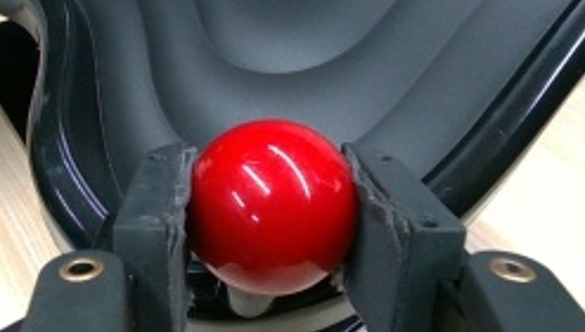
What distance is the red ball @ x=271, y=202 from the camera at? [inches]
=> 3.4
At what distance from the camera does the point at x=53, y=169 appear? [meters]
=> 0.119
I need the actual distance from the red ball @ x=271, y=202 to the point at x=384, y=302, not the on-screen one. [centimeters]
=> 2.4
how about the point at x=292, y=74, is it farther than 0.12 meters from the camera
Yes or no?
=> yes
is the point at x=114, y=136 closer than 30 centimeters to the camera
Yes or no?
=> yes
